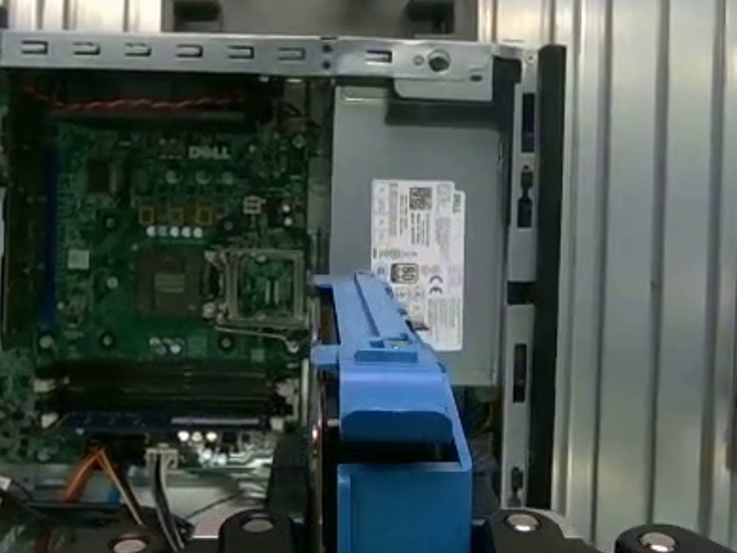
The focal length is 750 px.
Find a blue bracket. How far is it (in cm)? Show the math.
Location: (404, 459)
Opposite edges: (342, 458), (466, 446)
Span in the image = √((466 − 342)² + (458 − 446)²) = 125 px
Physical span ≈ 2.1 cm
Distance from the camera = focal length × physical span ÷ span in the image = 750 × 2.1 ÷ 125 = 12.6 cm
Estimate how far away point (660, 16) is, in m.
0.510
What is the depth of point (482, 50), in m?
0.331
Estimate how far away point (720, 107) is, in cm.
51.2
